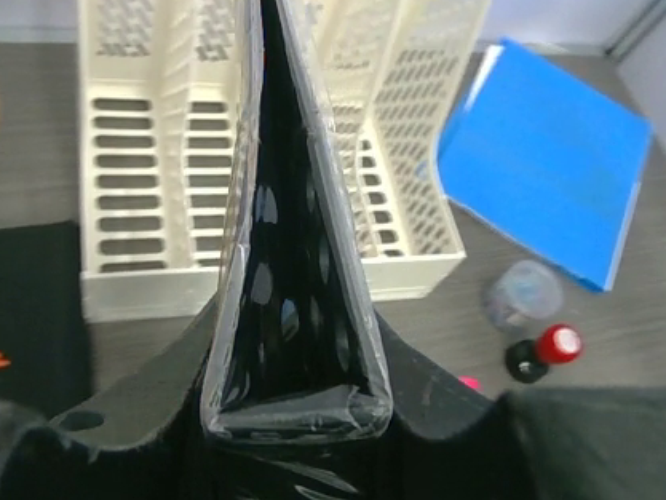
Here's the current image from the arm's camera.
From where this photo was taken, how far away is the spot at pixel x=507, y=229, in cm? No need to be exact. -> Around 71 centimetres.
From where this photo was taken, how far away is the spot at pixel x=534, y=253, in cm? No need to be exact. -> Around 71 centimetres.
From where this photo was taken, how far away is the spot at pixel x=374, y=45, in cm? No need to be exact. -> Around 54 centimetres.
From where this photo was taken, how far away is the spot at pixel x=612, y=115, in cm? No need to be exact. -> Around 87 centimetres.
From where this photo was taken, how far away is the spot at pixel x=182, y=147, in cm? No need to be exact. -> Around 61 centimetres.
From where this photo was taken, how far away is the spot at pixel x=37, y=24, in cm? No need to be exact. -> Around 65 centimetres.
